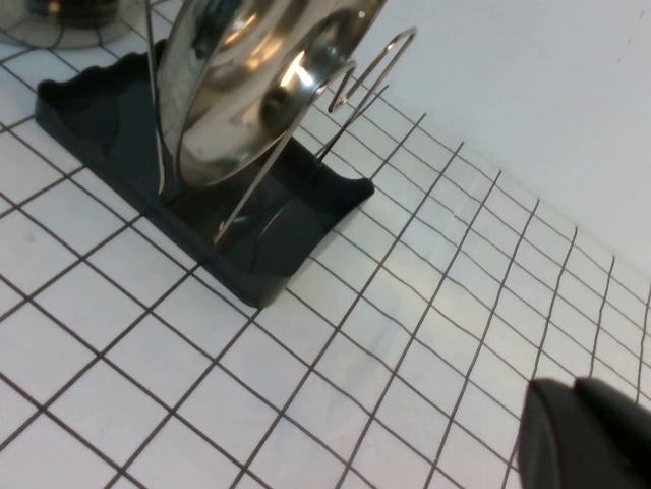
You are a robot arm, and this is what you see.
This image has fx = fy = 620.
Seen from the camera, which is farther off, the spot at pixel (609,283) or the spot at pixel (413,222)?
the spot at pixel (609,283)
Okay, the spot at pixel (310,332) versus the spot at pixel (169,151): which one's closer to the camera?
the spot at pixel (169,151)
What is the distance between the camera and the spot at pixel (34,88)?
about 421 mm
